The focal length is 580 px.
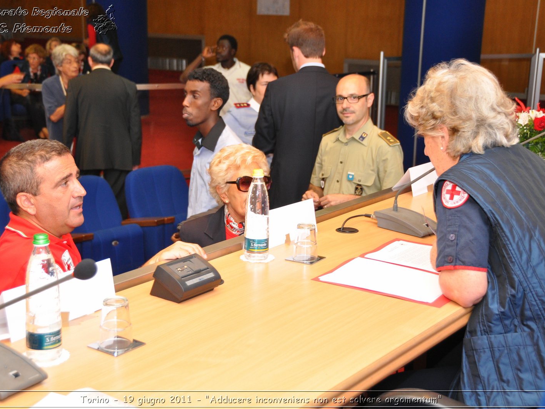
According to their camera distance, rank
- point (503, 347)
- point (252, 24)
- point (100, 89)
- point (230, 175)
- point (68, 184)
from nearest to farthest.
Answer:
point (503, 347) < point (68, 184) < point (230, 175) < point (100, 89) < point (252, 24)

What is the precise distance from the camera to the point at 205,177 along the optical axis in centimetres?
351

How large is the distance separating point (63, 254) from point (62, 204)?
198 millimetres

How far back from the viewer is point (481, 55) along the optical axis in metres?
8.42

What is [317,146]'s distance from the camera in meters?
4.35

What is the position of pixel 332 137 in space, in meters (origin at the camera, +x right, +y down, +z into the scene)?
(0.39, -0.43, 3.80)

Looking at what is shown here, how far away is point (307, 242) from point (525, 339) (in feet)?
2.82

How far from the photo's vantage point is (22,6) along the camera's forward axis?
32.6ft

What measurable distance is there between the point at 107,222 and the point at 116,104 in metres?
1.39

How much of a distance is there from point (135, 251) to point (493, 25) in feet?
21.6

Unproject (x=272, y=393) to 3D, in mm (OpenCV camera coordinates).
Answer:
(-1, 438, 1352)

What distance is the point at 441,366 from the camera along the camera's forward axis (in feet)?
7.58

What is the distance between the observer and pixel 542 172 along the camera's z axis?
1978 mm

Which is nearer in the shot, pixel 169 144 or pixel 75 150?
pixel 75 150

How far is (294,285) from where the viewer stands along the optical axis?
6.63ft

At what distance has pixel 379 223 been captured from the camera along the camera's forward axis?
2.74m

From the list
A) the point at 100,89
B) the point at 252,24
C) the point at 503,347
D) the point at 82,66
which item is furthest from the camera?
the point at 252,24

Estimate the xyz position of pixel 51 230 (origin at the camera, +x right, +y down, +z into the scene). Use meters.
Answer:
(-0.83, 0.10, 2.17)

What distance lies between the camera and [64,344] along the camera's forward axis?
158 cm

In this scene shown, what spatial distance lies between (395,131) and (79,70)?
15.5ft

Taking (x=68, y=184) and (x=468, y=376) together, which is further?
(x=68, y=184)

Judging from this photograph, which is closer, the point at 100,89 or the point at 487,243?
the point at 487,243

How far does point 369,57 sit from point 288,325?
28.8 feet
